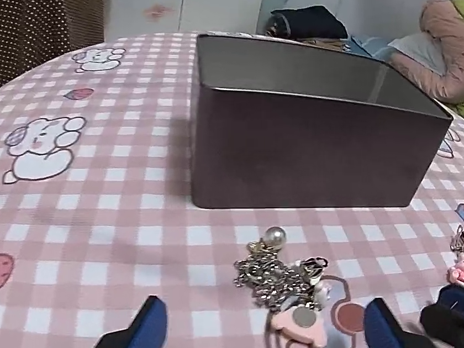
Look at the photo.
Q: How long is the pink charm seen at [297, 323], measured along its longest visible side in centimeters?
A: Approximately 2.2 cm
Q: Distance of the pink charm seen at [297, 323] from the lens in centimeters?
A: Approximately 13.3 cm
